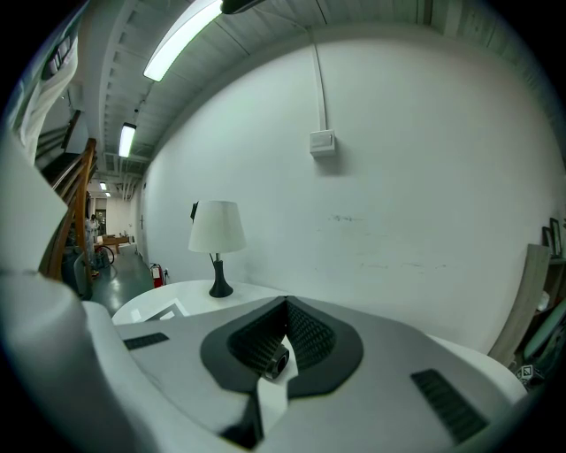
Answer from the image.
(1) So how far is the spot at (205, 124) from the spot at (330, 107), in mm? Reply in plain English.
Solution: Around 1012mm.
(2) Am I right that the spot at (290, 107) is closer to the camera than the spot at (182, 241), or not? Answer yes or no.
Solution: yes
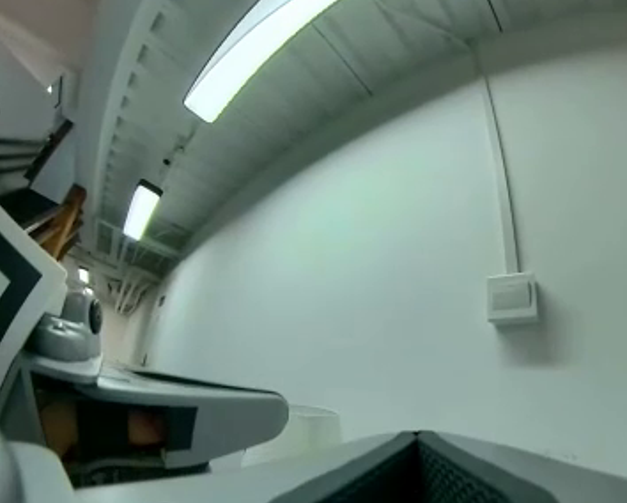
(3) So how far is the spot at (394, 147) from the spot at (571, 321), in mm? Reply in plain English.
Solution: Around 823mm.
(4) Am I right that the spot at (259, 211) is closer to the camera than the spot at (557, 108), or not? Answer yes or no.
Solution: no
